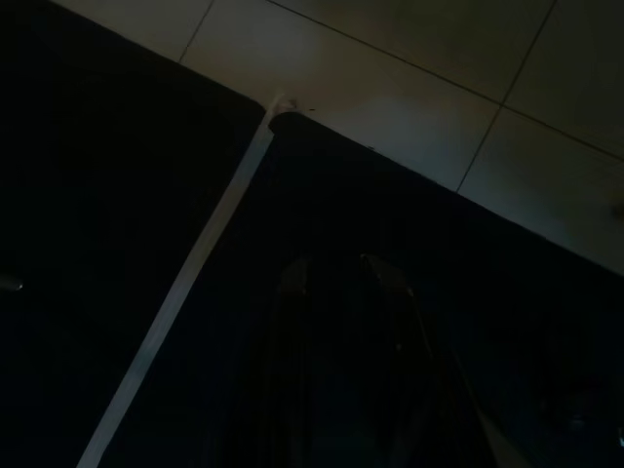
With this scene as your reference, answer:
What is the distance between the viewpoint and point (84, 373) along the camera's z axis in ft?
2.256

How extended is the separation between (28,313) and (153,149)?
0.376 m

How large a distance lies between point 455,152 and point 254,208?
372mm

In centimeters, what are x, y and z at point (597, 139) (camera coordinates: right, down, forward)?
(50.5, -17.1, 68.1)

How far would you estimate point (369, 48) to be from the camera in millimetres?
723

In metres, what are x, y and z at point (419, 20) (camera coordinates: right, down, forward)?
(0.202, -0.406, 0.726)

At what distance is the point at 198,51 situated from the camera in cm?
73.9

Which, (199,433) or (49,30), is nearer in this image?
(199,433)

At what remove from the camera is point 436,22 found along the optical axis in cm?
72.4

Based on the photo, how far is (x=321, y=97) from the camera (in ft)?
2.339

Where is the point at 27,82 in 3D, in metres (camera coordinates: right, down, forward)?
(-0.557, -0.302, 0.752)

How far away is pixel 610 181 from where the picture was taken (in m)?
0.669

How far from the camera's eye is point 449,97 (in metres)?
0.706

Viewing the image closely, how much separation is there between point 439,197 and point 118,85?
25.12 inches

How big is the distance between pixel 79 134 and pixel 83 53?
165 millimetres

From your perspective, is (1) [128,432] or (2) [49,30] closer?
(1) [128,432]

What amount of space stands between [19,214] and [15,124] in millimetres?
179

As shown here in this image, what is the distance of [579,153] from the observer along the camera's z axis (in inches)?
26.78

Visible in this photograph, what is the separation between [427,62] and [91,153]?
0.653 metres

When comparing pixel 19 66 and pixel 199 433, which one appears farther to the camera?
pixel 19 66

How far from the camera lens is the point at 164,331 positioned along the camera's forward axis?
68.9 centimetres
